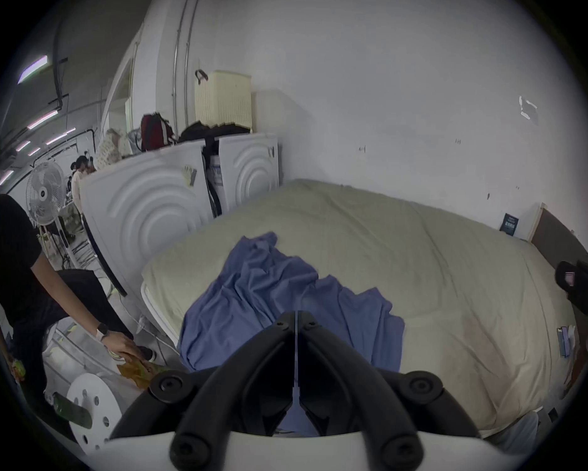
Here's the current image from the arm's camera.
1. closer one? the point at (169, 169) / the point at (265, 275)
The point at (265, 275)
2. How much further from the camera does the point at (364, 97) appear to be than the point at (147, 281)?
17.8 in
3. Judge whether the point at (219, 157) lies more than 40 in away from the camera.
Nope
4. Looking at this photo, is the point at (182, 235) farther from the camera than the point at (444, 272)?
Yep
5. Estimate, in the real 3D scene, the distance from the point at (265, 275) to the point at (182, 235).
20.8 in
